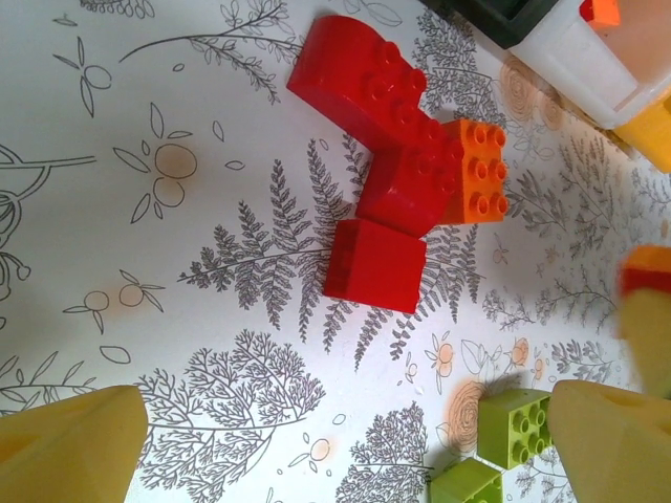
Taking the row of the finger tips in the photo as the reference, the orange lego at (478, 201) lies above it.
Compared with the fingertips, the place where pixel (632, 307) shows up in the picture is higher.
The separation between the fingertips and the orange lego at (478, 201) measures 12 cm.
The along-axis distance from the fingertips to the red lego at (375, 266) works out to 7 cm.
